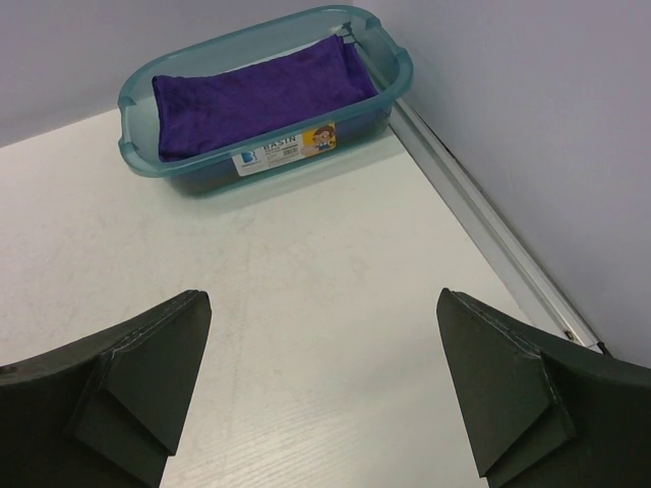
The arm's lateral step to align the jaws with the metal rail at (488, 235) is 7.3 in right.
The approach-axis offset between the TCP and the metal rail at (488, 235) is 8.2 in.
